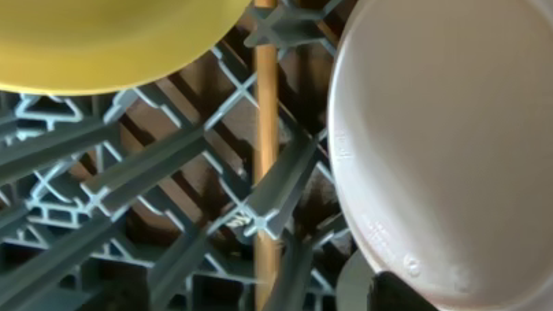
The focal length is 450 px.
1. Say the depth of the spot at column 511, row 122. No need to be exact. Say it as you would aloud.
eighty-six millimetres
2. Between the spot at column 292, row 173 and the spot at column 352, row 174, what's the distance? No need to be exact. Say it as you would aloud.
thirty millimetres
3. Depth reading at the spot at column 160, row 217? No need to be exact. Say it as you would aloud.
two hundred thirty-six millimetres
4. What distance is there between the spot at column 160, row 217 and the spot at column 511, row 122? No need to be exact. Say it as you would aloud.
one hundred eighty-nine millimetres
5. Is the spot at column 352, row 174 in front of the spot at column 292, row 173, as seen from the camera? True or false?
true
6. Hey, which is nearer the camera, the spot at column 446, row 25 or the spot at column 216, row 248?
the spot at column 446, row 25
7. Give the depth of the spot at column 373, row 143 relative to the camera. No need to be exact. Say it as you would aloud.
one hundred twenty-two millimetres
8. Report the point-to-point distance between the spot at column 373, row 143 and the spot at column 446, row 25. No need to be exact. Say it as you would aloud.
thirty-eight millimetres
